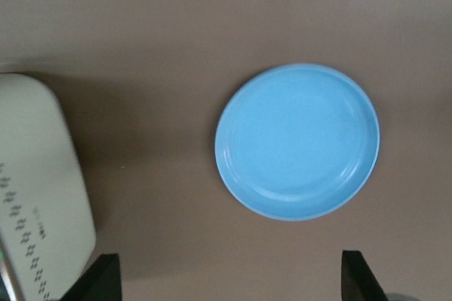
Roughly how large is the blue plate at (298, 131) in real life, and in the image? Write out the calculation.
Physical size ≈ 19.9 cm
Edge pixels: (215, 142), (379, 142)
Apparent size = 379 - 215 = 164 px
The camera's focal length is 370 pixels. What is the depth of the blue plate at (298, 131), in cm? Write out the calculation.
Distance from the camera = focal length * physical size / apparent size = 370 * 19.9 / 164 = 44.9 cm
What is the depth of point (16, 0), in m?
0.391
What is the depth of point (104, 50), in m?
0.414
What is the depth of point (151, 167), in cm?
46.1
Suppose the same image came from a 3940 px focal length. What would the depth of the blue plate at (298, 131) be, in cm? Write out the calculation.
Distance from the camera = focal length * physical size / apparent size = 3940 * 19.9 / 164 = 478.1 cm
